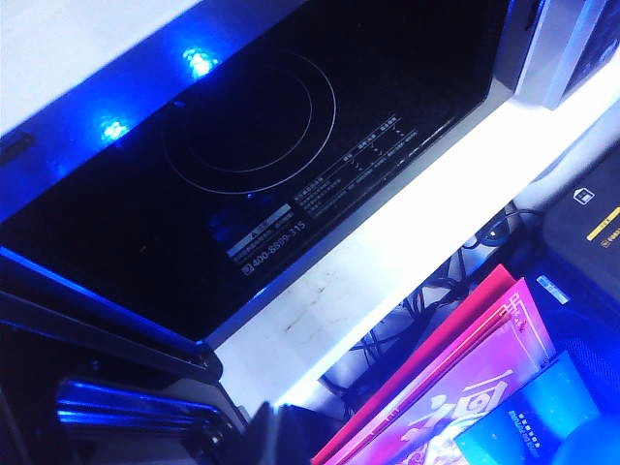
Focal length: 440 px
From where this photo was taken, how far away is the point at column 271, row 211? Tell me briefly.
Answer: 349mm or so.
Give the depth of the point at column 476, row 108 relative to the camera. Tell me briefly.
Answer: 364mm from the camera.
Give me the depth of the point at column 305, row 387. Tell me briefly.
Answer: Maybe 365mm.
